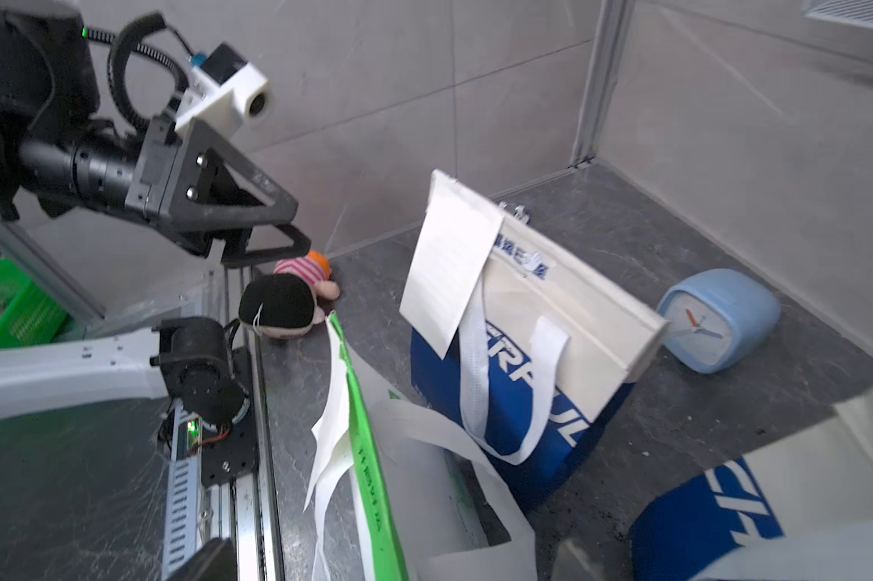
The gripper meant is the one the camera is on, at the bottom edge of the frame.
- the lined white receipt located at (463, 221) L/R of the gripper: Right.
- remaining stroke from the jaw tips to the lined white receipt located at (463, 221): 24 cm.
